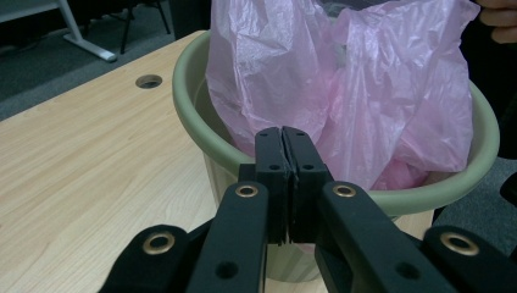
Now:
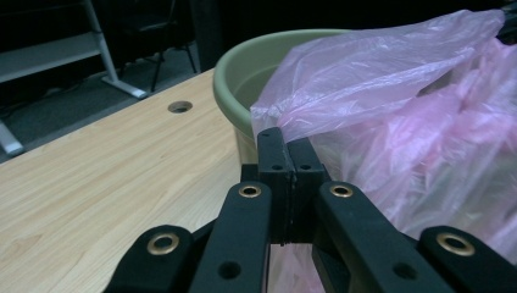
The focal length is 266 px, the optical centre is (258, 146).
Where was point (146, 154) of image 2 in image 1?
[113, 135]
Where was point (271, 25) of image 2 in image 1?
out of view
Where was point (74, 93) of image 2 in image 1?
[32, 52]
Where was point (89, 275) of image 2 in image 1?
[56, 265]
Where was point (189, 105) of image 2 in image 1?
[159, 79]
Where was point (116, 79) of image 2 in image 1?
[80, 39]
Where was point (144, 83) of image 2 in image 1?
[112, 44]
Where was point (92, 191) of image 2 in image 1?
[54, 176]
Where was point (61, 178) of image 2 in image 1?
[19, 163]
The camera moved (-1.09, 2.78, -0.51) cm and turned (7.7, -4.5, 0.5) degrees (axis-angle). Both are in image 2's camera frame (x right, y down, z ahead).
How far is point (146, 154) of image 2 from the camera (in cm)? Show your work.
Same point in image 1: (113, 135)
Lens distortion: small
With the camera's turn undone = (113, 135) rotated by (-7.7, 4.5, -0.5) degrees = (139, 172)
Parallax in y = 172 - 154 = 18 px
Pixels from centre = 172 - 146 = 26 px
Depth = (focal length · move down - pixels from centre · move ahead) / parallax = (266 · 2.78 - 26 · (-0.51)) / 18 = (739.48 - (-13.26)) / 18 = 752.74 / 18 = 41.8 cm
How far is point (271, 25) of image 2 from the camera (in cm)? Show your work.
Same point in image 1: out of view, so can't triangulate
Depth ≈ 132.9 cm
